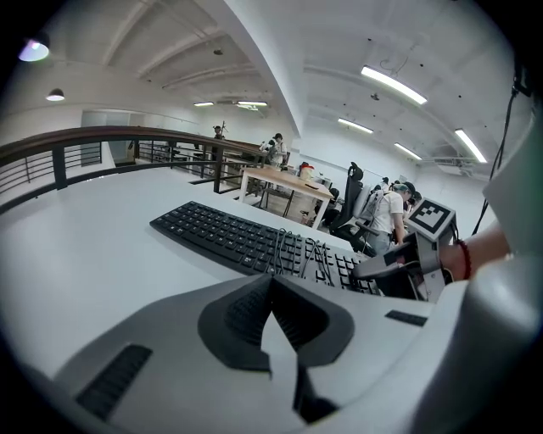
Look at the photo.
I need the actual distance from the spot at column 222, row 263 to the spot at column 221, row 115, not the on-screen one. I need it in feet. -> 23.3
What's the camera depth reading for the spot at column 222, row 263 in feet? -> 0.6
Looking at this photo, what's the depth of the spot at column 221, row 115 in feet? -> 16.2
Is distance camera to the spot at column 200, row 206 smaller than 0.6 ft? -> No
